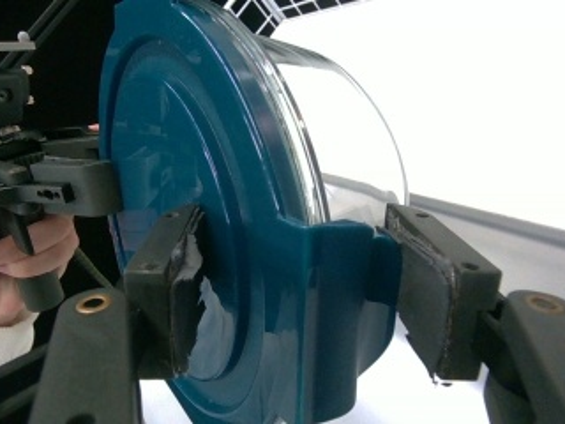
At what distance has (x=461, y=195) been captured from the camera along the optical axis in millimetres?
378

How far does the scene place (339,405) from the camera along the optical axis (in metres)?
0.082

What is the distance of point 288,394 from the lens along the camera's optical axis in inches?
3.21

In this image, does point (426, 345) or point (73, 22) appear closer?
point (426, 345)

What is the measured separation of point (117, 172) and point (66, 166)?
0.022 meters

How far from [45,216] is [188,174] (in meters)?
0.163

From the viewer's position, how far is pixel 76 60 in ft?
3.023

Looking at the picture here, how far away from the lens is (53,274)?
0.768ft

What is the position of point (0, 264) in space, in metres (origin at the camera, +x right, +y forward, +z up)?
(-0.161, 0.209, -0.030)

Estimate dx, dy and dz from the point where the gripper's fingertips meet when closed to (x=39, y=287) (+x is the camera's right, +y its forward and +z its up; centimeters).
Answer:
(-15.2, 11.5, -4.0)

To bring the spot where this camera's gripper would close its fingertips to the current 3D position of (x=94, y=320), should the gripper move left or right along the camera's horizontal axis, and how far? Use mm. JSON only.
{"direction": "left", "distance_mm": 31}

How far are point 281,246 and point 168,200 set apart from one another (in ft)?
0.216

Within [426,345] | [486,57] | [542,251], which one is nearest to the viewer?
[426,345]

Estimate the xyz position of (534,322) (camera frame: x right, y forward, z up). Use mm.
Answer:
(40, 62, -17)

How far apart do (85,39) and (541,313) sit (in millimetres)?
1093

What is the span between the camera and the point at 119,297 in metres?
0.062

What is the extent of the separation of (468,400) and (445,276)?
0.281 m

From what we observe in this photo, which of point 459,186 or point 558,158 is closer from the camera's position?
point 558,158

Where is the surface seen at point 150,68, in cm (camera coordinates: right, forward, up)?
(-4.1, 11.7, 4.5)

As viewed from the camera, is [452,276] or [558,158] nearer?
[452,276]

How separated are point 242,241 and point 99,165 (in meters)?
0.114

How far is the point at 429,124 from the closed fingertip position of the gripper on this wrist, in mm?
385

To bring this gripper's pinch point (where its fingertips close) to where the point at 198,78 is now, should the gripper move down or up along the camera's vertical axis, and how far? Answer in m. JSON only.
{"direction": "up", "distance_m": 0.038}

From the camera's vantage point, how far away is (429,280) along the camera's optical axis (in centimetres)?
7.6

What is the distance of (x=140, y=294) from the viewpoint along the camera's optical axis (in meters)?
0.063

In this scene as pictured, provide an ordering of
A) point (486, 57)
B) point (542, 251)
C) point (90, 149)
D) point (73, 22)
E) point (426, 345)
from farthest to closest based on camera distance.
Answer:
1. point (73, 22)
2. point (486, 57)
3. point (542, 251)
4. point (90, 149)
5. point (426, 345)

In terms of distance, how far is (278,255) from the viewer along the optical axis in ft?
0.250
